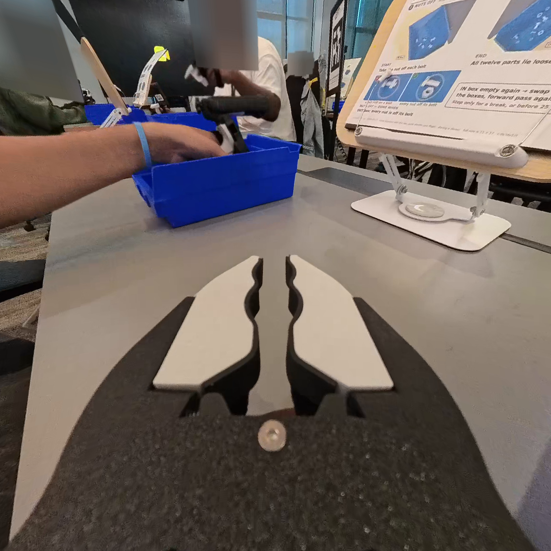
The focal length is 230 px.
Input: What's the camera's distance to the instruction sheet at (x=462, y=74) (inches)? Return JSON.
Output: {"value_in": 11.2}
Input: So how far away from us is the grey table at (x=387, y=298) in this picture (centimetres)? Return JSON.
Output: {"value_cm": 25.9}
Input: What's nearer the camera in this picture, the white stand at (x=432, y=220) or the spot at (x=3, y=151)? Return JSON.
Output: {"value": "spot at (x=3, y=151)"}
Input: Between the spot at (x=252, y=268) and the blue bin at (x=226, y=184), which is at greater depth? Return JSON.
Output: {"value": "blue bin at (x=226, y=184)"}
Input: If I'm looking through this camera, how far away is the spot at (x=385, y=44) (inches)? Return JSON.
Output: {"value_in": 14.1}
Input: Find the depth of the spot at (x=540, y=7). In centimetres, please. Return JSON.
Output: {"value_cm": 24.1}
